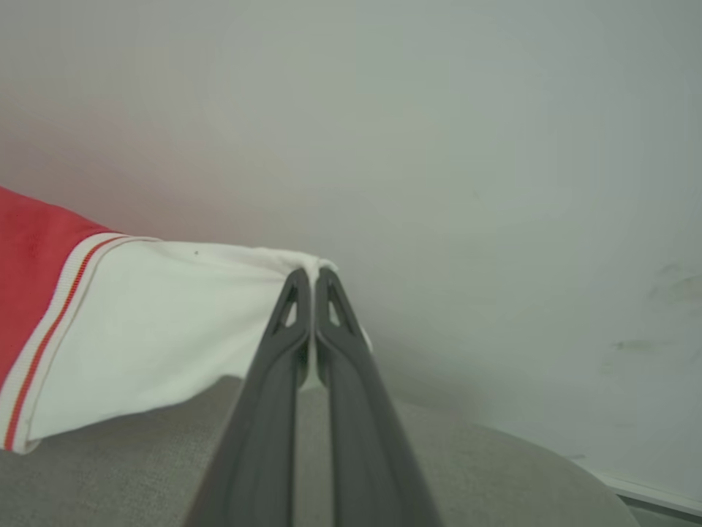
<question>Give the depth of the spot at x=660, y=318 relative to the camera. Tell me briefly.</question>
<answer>The spot at x=660, y=318 is at a depth of 37.9 centimeters.</answer>
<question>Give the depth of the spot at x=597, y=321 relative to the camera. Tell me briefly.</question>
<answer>The spot at x=597, y=321 is at a depth of 38.9 centimeters.</answer>
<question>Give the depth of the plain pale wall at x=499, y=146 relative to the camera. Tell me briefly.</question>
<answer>The plain pale wall at x=499, y=146 is at a depth of 27.4 centimeters.</answer>
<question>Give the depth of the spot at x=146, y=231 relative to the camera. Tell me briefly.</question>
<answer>The spot at x=146, y=231 is at a depth of 35.4 centimeters.</answer>
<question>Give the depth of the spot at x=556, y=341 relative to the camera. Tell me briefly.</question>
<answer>The spot at x=556, y=341 is at a depth of 41.5 centimeters.</answer>
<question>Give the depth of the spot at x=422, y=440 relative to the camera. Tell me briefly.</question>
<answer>The spot at x=422, y=440 is at a depth of 28.9 centimeters.</answer>
